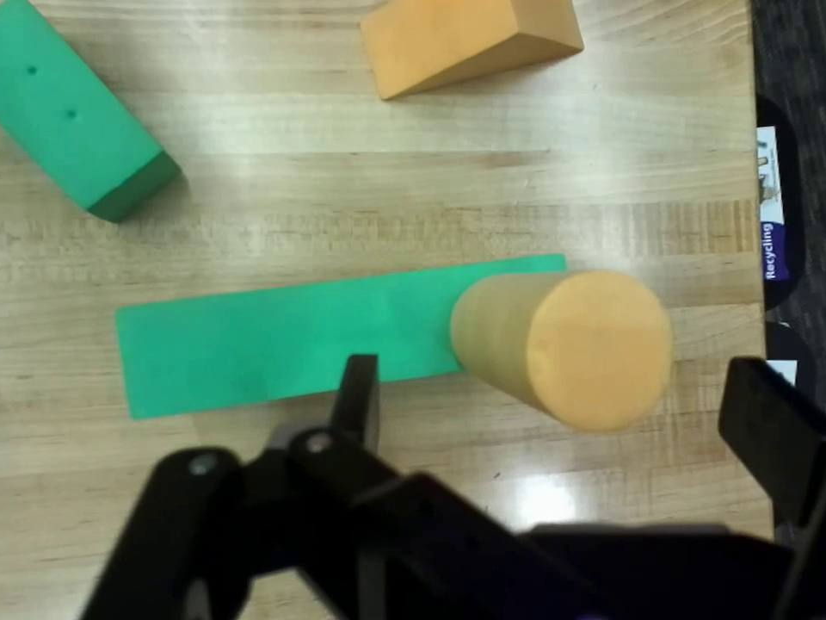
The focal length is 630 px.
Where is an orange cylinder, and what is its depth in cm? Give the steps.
Location: (601, 349)
Opposite edges: (561, 272), (561, 423)
Size in the image = 423 - 272 = 151 px
True size: about 3.4 cm
Depth = focal length * true size / size in the image = 630 * 3.4 / 151 = 14.2 cm
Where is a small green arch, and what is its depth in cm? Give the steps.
Location: (58, 113)
Opposite edges: (20, 146), (96, 76)
Size in the image = sqrt((96 - 20)^2 + (146 - 76)^2) = 103 px
True size: about 3.7 cm
Depth = focal length * true size / size in the image = 630 * 3.7 / 103 = 22.6 cm
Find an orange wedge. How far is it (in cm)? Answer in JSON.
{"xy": [478, 42], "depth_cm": 25.4}
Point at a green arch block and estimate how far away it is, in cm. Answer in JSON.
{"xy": [273, 341], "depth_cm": 20.6}
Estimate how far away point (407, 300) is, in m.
0.21
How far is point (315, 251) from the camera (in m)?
0.28
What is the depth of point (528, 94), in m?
0.30
